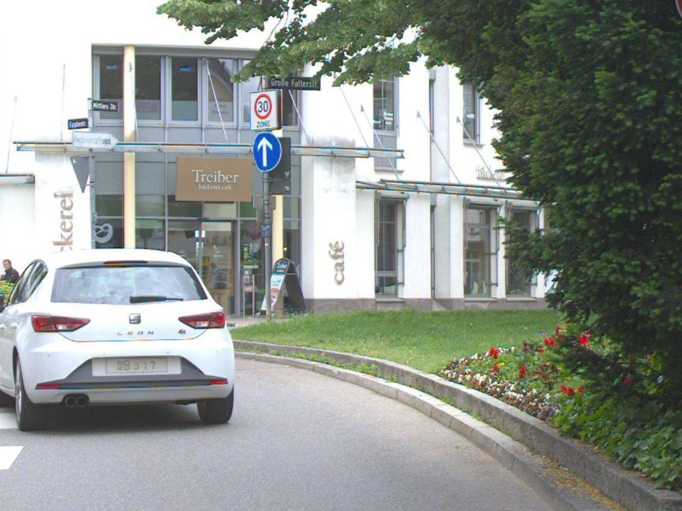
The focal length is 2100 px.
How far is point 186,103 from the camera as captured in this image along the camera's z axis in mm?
48781

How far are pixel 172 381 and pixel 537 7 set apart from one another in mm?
5788

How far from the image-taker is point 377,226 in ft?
167

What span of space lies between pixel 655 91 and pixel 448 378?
8.56 meters

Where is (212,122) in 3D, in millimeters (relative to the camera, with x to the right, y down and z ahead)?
(-2990, -3076, 48979)

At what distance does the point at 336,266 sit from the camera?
164 feet

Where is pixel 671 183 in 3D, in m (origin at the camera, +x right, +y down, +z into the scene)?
(1.74, -0.38, 11.17)

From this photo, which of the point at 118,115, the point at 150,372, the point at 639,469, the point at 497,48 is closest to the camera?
the point at 639,469

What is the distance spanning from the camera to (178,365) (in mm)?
15963

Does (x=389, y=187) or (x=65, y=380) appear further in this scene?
(x=389, y=187)

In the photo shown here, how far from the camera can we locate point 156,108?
160 ft

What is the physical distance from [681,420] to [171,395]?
542 cm

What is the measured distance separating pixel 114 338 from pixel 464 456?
2899 millimetres

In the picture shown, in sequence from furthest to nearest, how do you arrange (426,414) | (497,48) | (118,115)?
(118,115)
(426,414)
(497,48)

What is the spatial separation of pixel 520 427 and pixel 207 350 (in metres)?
2.56

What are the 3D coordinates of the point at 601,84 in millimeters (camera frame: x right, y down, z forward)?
(1274, -832, 10324)

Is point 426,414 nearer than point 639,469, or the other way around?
point 639,469

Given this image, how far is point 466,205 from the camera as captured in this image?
2139 inches

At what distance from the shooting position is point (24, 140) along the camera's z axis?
48.1 metres

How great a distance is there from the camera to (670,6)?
36.7 ft

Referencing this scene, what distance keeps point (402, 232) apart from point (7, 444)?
119 feet

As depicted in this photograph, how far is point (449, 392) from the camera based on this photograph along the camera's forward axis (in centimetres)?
1847

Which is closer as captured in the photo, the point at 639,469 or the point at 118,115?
the point at 639,469
